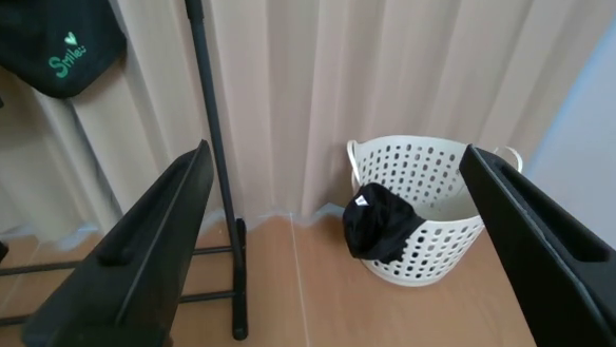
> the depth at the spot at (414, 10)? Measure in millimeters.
In camera coordinates, the spot at (414, 10) has a depth of 815 mm.
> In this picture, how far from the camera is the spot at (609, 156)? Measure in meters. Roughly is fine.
The range from the camera to the spot at (609, 156) is 0.91 m.
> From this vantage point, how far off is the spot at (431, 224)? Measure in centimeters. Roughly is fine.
Measured from the camera, the spot at (431, 224) is 81 cm away.
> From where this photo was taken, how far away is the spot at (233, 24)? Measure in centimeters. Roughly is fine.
Along the camera's viewing axis, the spot at (233, 24) is 77 cm out.
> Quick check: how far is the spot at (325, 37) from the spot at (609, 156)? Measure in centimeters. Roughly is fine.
The 3D distance between the spot at (325, 37) and the spot at (609, 156) comes to 84 cm.
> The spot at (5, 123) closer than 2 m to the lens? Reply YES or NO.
YES.
